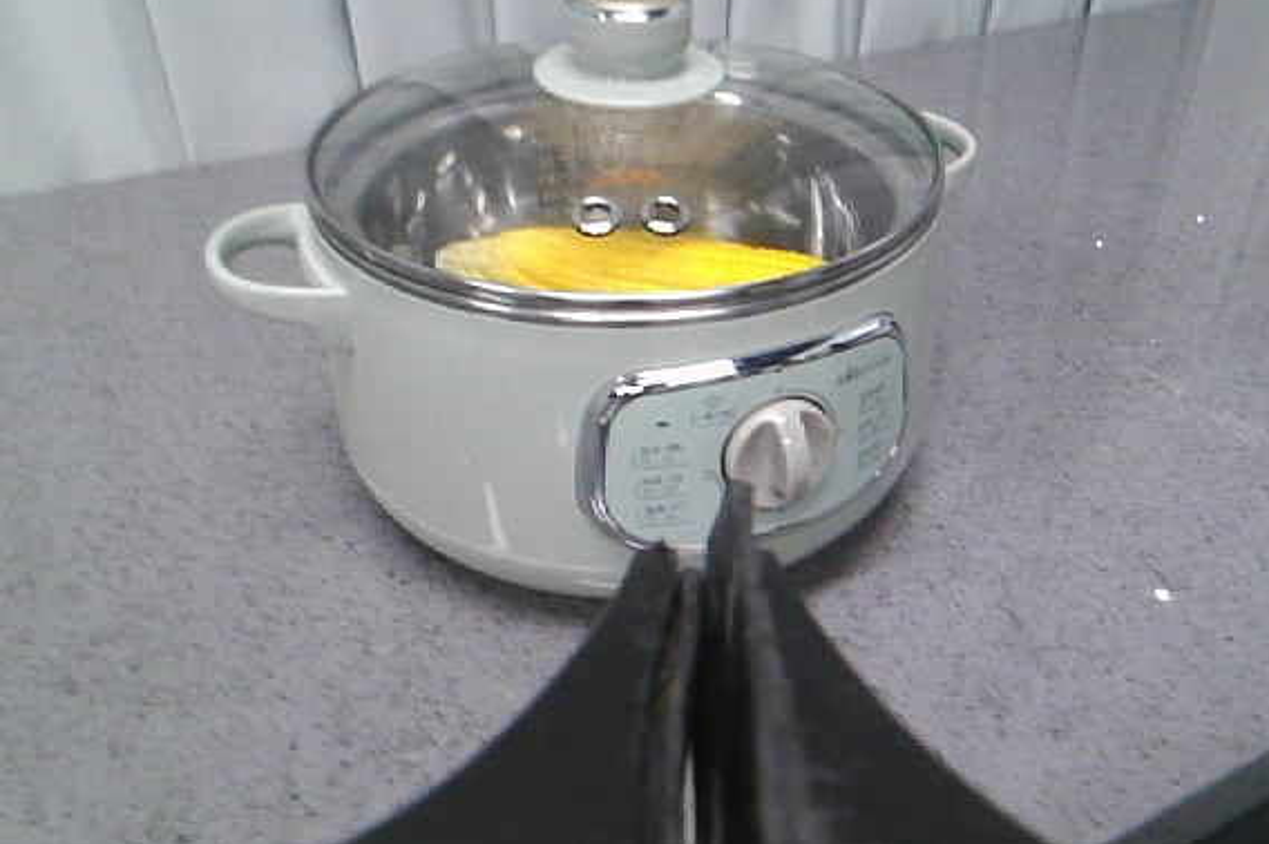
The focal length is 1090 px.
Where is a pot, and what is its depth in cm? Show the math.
Pixel: (622, 271)
Edge pixels: (457, 559), (702, 50)
Size in pixels = √((702 − 457)² + (559 − 50)²) = 565 px
True size ≈ 20.6 cm
Distance = focal length × true size / size in pixels = 1090 × 20.6 / 565 = 39.7 cm
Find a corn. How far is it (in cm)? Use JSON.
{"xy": [548, 260], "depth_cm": 44.3}
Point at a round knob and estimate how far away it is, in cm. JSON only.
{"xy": [783, 445], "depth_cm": 34.3}
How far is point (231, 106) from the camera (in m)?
0.708
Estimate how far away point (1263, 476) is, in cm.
47.9
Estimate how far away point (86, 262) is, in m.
0.614
